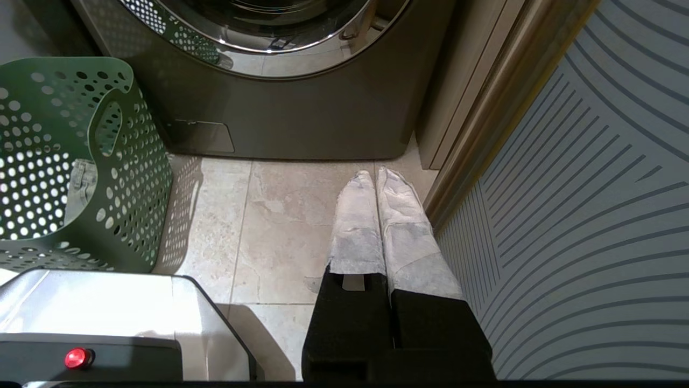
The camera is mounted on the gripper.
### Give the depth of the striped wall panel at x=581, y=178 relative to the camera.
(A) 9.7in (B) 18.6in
(A) 9.7in

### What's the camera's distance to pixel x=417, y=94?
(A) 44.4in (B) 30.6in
(B) 30.6in

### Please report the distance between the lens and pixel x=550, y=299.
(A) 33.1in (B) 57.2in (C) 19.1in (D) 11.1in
(D) 11.1in

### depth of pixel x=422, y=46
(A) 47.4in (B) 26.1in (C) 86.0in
(B) 26.1in

